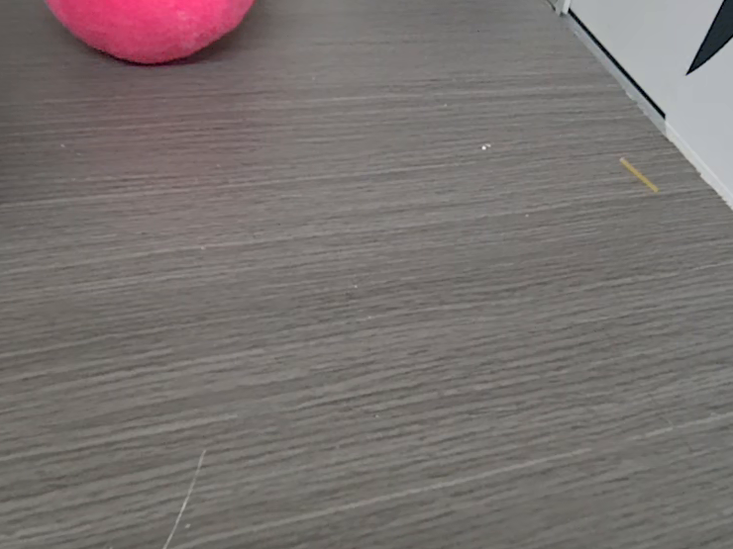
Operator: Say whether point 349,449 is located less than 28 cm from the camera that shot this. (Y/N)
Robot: Y
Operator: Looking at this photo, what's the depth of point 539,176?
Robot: 28.9 cm
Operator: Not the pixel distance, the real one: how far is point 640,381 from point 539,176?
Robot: 10.1 cm
